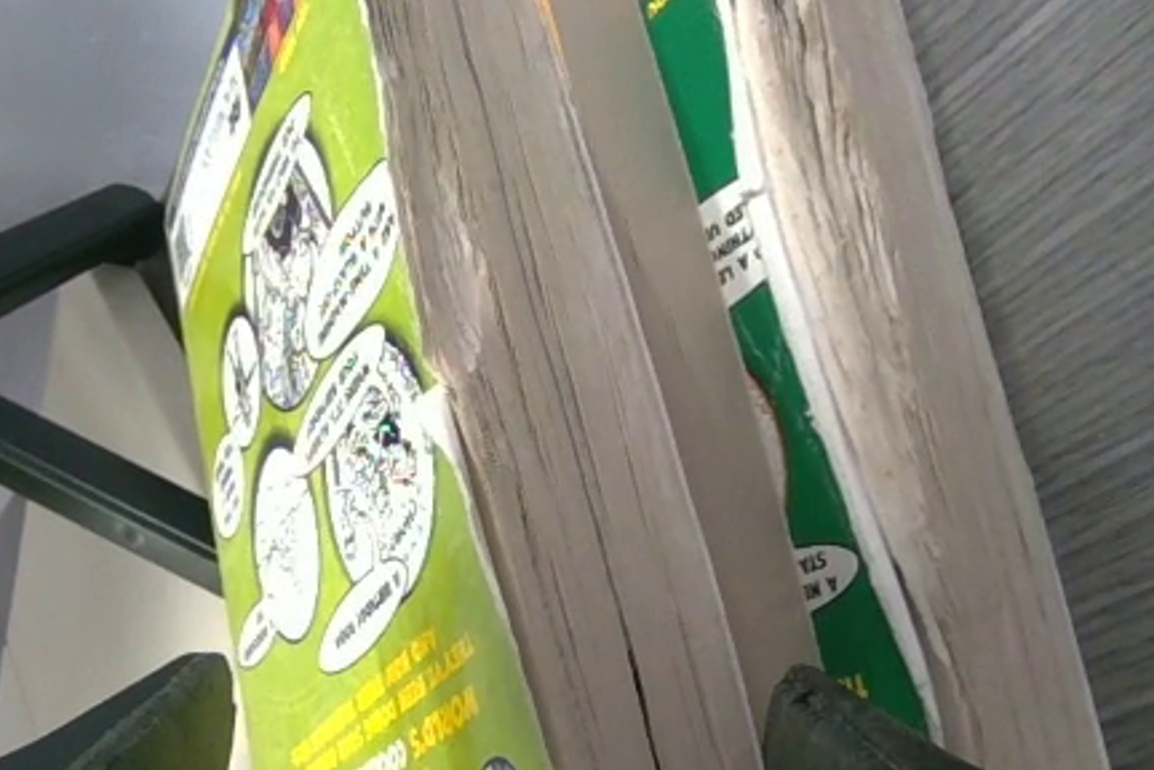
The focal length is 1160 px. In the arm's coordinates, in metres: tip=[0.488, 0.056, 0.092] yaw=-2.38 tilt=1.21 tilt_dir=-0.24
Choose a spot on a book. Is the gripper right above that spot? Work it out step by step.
Book: at (516, 597)
Going straight down, the gripper lands at: (491, 683)
Offset right in the picture: about 0.015 m
Offset up in the picture: about 0.011 m
Picture right, in the arm's axes = (cos(yaw), sin(yaw)) = (cos(-2.38), sin(-2.38)) = (-0.724, -0.690)
Picture up, in the arm's axes = (-sin(yaw), cos(yaw)) = (0.690, -0.724)
Move = offset right * picture right + offset up * picture up = 0.015 * (-0.724, -0.690) + 0.011 * (0.690, -0.724) = (-0.003, -0.018) m
New position = tip + move = (0.488, 0.056) + (-0.003, -0.018) = (0.485, 0.038) m
Length of the move = sqrt((-0.003)^2 + (-0.018)^2) = 0.018 m
Lined up (within 0.02 m)? 0.018 < 0.02, so yes
